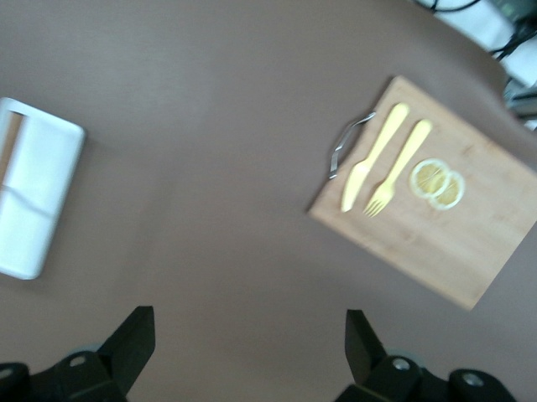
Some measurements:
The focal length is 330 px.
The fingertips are 0.334 meters off the work surface.
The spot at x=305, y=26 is 0.000 meters above the work surface.
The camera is 0.485 meters above the work surface.
